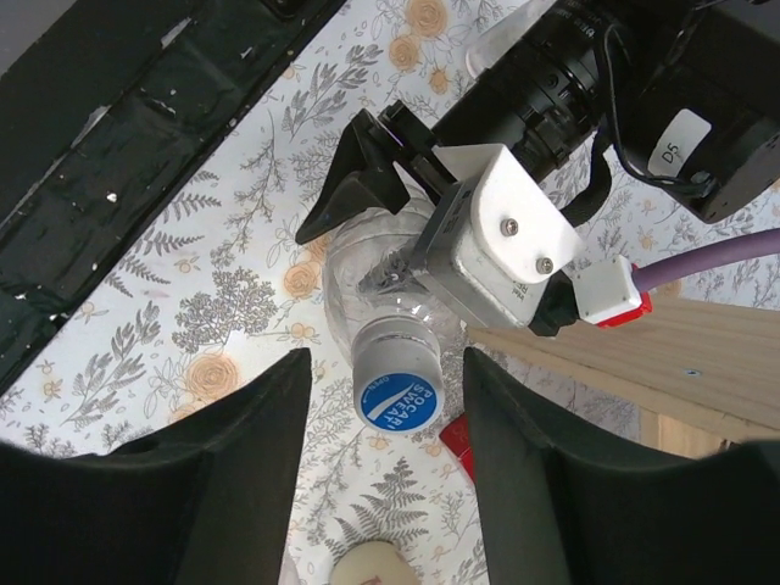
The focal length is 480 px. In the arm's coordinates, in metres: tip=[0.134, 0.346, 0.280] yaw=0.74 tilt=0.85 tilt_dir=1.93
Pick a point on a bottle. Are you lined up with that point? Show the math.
Bottle: at (391, 328)
Going straight down, the gripper lands at: (382, 357)
Error right in the image ≈ 0.007 m
Error up in the image ≈ 0.008 m
Image right, in the arm's axes = (cos(yaw), sin(yaw)) = (cos(0.74), sin(0.74)) = (0.738, 0.674)
Image up, in the arm's axes = (-sin(yaw), cos(yaw)) = (-0.674, 0.738)
Move = error right * image right + error up * image up = 0.007 * (0.738, 0.674) + 0.008 * (-0.674, 0.738) = (0.000, 0.011) m
Goal = tip + move = (0.134, 0.346) + (0.000, 0.011) = (0.134, 0.357) m
Length of the move = sqrt(0.000^2 + 0.011^2) = 0.011 m
Lined up (within 0.02 m)? 0.011 < 0.02, so yes
